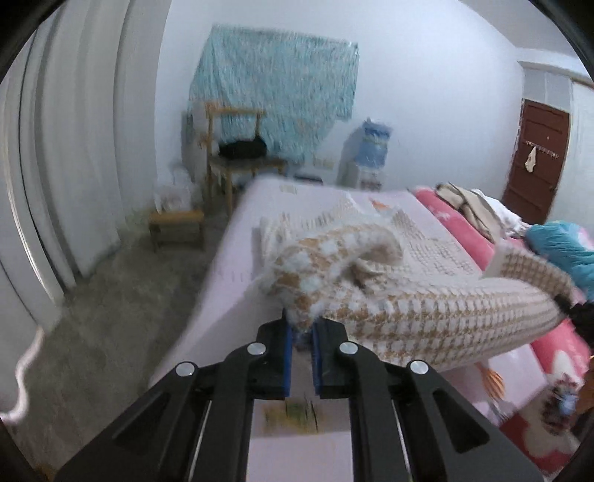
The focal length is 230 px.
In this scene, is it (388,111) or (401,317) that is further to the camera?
(388,111)

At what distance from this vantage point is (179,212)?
3.468ft

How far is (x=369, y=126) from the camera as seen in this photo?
5.027ft

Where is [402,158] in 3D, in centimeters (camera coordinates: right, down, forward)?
(95.8, -82.1, 179.3)

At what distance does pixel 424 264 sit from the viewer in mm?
375

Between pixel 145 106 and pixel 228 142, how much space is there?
612mm

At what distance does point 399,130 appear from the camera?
164.8 cm

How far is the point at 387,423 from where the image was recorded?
0.139 feet

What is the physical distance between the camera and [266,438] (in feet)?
0.498

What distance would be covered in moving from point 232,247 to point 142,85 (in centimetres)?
133.3

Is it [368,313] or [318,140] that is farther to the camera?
[318,140]

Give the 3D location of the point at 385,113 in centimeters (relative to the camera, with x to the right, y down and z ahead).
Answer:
(75.2, -114.8, 157.4)

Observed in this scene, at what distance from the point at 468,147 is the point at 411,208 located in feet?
6.480

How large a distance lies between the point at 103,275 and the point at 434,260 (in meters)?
1.304

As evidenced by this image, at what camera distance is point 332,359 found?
7.3 centimetres

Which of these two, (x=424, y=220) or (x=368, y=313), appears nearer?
(x=368, y=313)

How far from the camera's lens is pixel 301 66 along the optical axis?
4.467 feet
